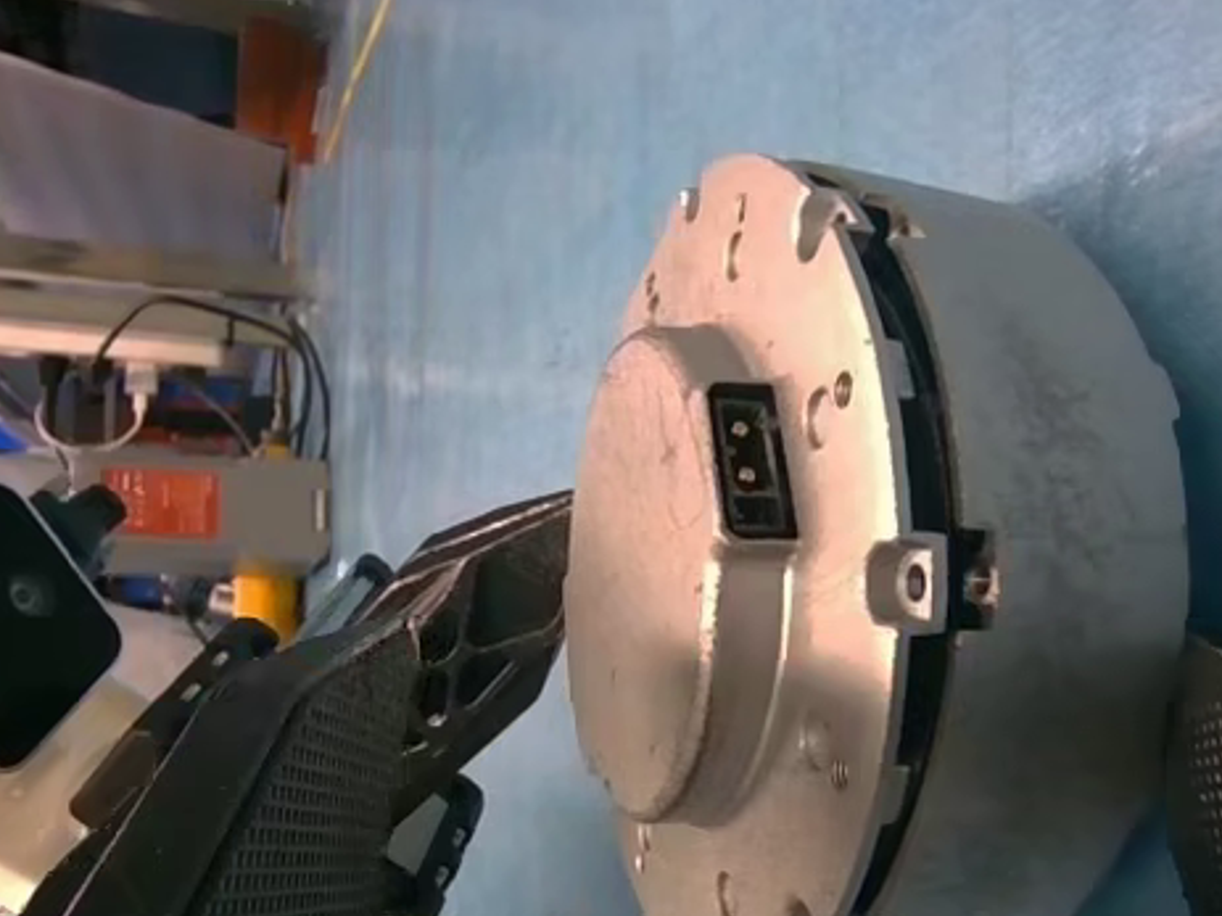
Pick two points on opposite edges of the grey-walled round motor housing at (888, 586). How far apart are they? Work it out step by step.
Physical size ≈ 6.8 cm
Endpoints: (570, 551), (1184, 619)
Apparent size = √((1184 − 570)² + (619 − 551)²) = 618 px
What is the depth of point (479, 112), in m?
0.38
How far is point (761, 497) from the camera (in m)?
0.10
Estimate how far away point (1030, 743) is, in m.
0.09
